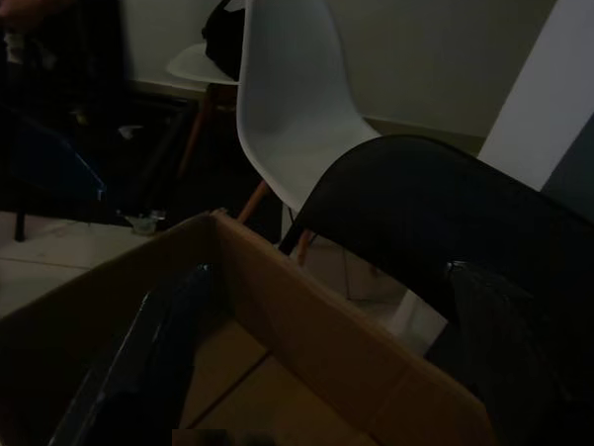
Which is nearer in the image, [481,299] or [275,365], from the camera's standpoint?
[481,299]

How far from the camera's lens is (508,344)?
0.078 meters

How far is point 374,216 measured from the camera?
1.496ft

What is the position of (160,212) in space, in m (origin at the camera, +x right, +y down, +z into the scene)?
(-0.392, -0.031, 1.160)

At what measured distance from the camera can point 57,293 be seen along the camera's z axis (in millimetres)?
349

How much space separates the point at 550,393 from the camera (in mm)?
65

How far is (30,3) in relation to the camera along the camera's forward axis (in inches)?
36.95

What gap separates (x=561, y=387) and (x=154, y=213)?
1168 millimetres

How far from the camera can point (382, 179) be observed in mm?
457

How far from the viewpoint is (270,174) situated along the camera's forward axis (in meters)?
0.832

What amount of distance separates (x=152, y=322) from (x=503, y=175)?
0.417 metres

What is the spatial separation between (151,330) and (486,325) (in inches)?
2.73

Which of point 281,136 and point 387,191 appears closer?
point 387,191

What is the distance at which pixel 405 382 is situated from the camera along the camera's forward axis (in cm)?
36.1

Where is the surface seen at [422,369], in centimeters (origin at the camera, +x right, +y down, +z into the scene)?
(10.9, 12.7, 35.0)

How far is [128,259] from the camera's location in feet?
1.301

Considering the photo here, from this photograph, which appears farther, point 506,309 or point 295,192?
point 295,192

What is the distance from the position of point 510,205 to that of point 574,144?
0.076 metres

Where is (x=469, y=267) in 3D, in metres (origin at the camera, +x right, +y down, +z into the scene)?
(0.045, 0.012, 0.105)

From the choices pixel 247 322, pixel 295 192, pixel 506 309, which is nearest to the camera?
pixel 506 309

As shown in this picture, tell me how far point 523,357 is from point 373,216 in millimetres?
388

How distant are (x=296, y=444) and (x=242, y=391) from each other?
0.082m

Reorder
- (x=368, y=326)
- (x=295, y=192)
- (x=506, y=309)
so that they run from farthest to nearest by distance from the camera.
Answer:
(x=295, y=192), (x=368, y=326), (x=506, y=309)
